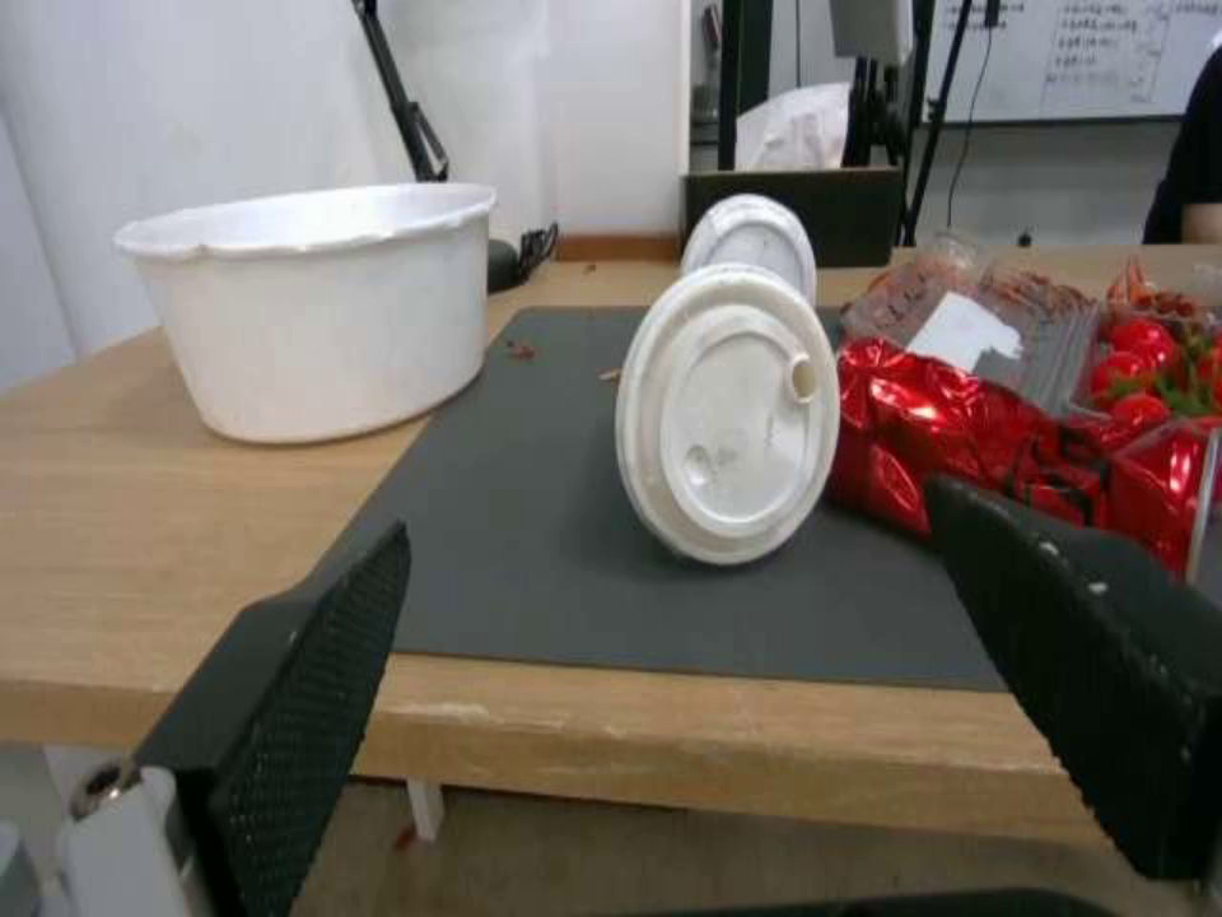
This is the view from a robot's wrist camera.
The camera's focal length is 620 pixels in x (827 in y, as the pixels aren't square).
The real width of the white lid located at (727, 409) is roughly 9 cm.
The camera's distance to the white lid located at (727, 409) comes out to 23 cm.
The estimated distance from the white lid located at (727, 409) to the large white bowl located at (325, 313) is 23 cm.
